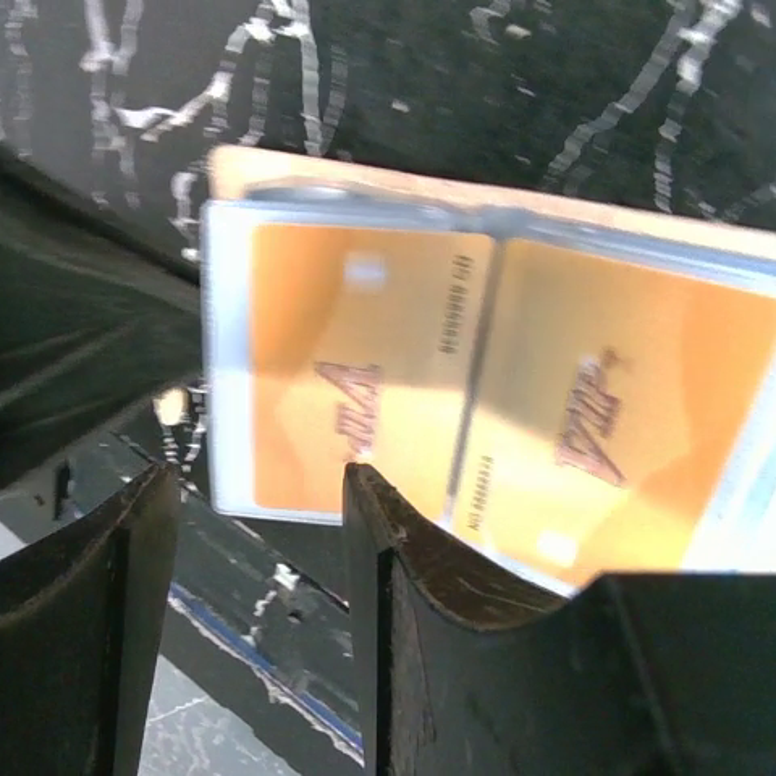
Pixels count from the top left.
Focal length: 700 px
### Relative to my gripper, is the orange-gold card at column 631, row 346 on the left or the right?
Right, that's it.

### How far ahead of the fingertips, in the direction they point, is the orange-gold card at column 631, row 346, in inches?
0.6 inches in the pointing direction.

